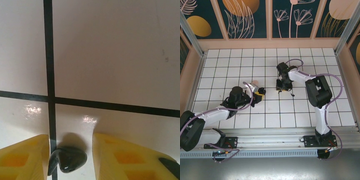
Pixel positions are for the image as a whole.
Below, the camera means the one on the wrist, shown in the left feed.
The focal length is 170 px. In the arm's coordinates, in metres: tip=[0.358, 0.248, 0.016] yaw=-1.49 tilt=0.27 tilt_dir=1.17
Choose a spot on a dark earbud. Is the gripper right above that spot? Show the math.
Dark earbud: at (69, 159)
Spot straight below the gripper: (71, 139)
Offset right in the image: about 0.000 m
Offset up in the image: about -0.007 m
Image right, in the arm's axes = (cos(yaw), sin(yaw)) = (cos(-1.49), sin(-1.49)) = (0.081, -0.997)
Image up, in the arm's axes = (-sin(yaw), cos(yaw)) = (0.997, 0.081)
Move = offset right * image right + offset up * image up = 0.000 * (0.081, -0.997) + (-0.007) * (0.997, 0.081) = (-0.007, -0.001) m
Target = tip + move = (0.358, 0.248) + (-0.007, -0.001) = (0.351, 0.247) m
Length of the move = sqrt((-0.007)^2 + (-0.001)^2) = 0.007 m
Lined up (within 0.02 m)? 0.007 < 0.02, so yes
